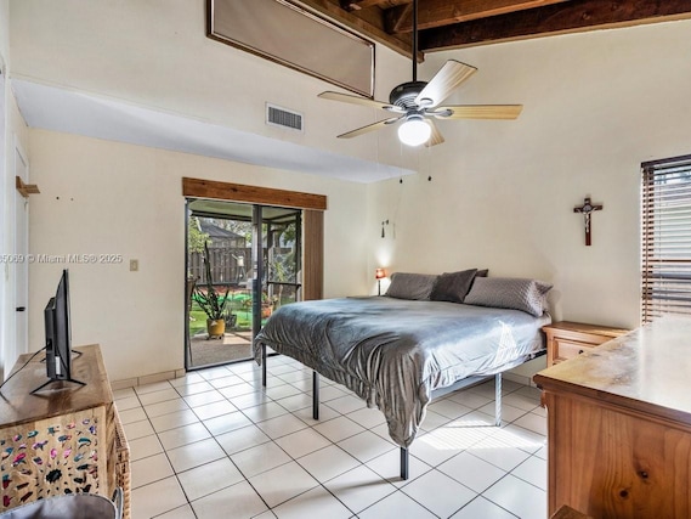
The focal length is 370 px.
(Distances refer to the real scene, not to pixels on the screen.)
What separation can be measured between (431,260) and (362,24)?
2794 millimetres

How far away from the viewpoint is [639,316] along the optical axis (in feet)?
9.69

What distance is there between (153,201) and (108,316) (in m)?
1.19

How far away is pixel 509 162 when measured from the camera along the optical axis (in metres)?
3.82

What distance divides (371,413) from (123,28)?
3.44 meters

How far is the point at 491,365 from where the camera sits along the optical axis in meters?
2.61

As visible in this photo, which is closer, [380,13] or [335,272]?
[380,13]

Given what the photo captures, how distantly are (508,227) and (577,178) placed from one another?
78 centimetres

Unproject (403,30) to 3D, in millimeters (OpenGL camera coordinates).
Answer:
(667, 2595, -4161)

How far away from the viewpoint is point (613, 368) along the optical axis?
3.11 feet

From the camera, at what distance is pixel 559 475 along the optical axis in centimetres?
87

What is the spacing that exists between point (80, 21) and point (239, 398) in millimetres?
3087

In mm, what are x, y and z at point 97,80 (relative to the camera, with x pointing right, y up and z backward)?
(-1711, 1236, -2618)

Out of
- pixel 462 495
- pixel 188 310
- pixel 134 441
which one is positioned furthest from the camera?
pixel 188 310

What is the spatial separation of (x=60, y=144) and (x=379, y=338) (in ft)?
10.7

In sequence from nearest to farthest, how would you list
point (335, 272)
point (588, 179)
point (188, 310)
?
point (588, 179)
point (188, 310)
point (335, 272)

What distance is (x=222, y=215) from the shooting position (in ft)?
14.5

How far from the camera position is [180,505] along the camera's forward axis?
1970 millimetres

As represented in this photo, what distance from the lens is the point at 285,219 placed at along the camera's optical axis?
193 inches

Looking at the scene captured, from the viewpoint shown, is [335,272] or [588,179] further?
[335,272]

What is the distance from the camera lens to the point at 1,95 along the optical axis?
202cm

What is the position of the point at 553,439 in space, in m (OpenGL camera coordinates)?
(0.51, -0.44, -0.88)

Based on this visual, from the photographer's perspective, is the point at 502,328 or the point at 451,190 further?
the point at 451,190
